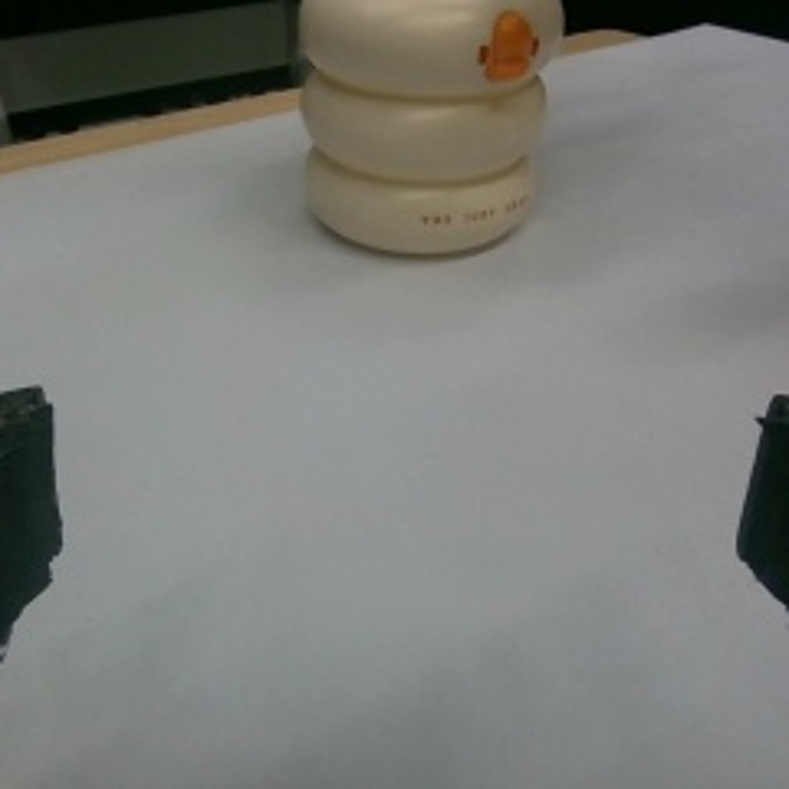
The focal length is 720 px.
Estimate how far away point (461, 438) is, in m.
0.22
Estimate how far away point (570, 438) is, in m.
0.22
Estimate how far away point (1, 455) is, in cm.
7.9
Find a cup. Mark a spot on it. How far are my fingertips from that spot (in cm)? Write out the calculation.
Where the fingertips would meet: pixel (393, 442), depth ≈ 11.4 cm
Cup: pixel (425, 139), depth ≈ 26.6 cm
Forward = object depth - fingertip depth = 26.6 - 11.4 = 15.2 cm
Right of the fingertips ≈ 2.5 cm
Down from the fingertips ≈ -10.3 cm
Straight-line distance = √(forward² + right² + down²) = √(15.2² + 2.5² + (-10.3)²) = 18.5 cm
